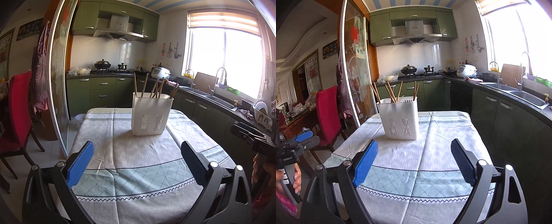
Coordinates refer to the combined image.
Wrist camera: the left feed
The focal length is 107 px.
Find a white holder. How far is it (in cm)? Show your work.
Position in the image: (151, 113)
Edge pixels: (131, 113), (168, 115)
Span in pixels = √((168 − 131)² + (115 − 113)²) = 37 px
True span ≈ 14.0 cm
Distance = focal length × true span ÷ span in pixels = 107 × 14.0 ÷ 37 = 40.5 cm
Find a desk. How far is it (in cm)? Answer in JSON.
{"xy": [146, 172], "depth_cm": 25.9}
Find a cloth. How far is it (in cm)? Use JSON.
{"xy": [138, 151], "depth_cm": 33.1}
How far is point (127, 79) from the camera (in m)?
1.87
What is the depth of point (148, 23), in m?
1.65
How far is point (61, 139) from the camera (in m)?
0.83
